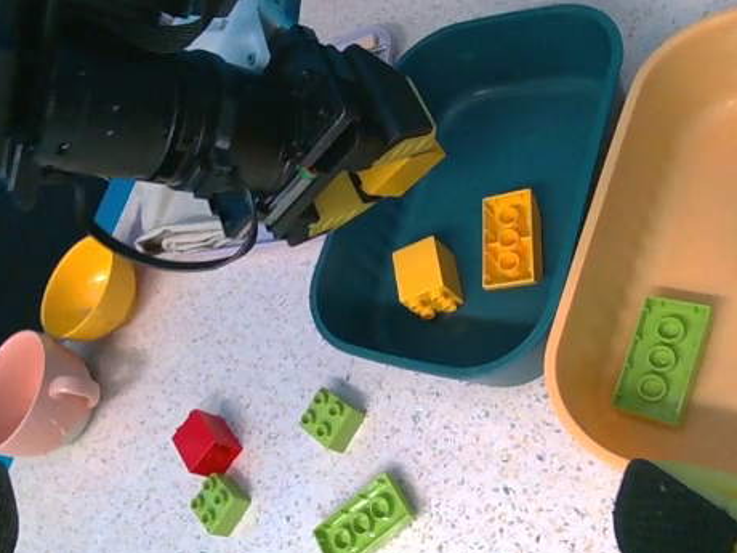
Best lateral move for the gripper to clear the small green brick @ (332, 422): left.
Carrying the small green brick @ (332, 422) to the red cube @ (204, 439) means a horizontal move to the left in the frame.
